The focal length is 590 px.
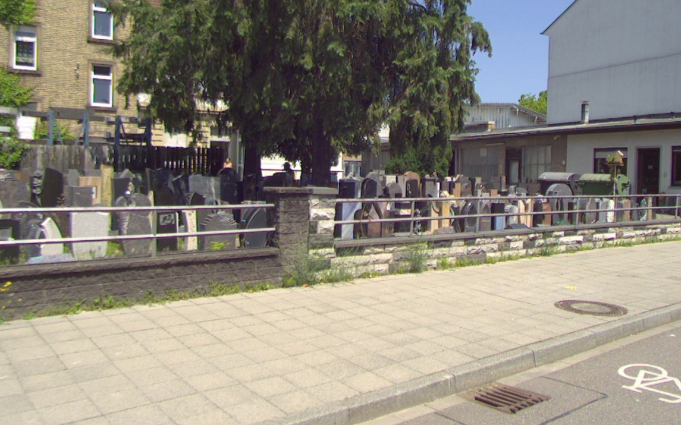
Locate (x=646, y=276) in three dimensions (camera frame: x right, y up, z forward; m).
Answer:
(4.53, -0.91, 8.64)

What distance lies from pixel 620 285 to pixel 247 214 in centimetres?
520

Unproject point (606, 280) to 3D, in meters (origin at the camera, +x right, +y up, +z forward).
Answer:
(3.73, -0.92, 8.21)

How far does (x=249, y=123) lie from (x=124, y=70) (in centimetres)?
504

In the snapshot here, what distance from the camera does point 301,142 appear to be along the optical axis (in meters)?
17.6

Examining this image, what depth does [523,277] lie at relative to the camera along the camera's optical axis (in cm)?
811

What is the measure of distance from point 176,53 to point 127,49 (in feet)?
19.6

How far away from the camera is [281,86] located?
14170mm

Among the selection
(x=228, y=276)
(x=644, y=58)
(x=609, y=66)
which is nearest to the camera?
(x=228, y=276)

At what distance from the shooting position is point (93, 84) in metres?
29.7

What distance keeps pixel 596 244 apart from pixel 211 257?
807 centimetres

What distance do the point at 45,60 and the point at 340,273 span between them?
24606 millimetres

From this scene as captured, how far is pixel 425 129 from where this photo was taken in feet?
38.0

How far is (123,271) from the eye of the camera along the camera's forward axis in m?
5.93

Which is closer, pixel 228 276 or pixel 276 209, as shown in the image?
pixel 228 276

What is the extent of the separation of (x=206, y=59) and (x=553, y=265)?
739 centimetres

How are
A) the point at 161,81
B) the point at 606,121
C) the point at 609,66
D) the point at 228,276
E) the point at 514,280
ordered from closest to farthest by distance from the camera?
the point at 228,276 → the point at 514,280 → the point at 161,81 → the point at 606,121 → the point at 609,66

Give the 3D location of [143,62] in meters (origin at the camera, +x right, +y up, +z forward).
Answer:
(-5.20, 3.84, 15.65)

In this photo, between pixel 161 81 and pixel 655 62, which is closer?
pixel 161 81

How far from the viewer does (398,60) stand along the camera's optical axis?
450 inches

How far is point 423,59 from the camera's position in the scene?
36.9 feet

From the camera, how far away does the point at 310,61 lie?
11128 millimetres
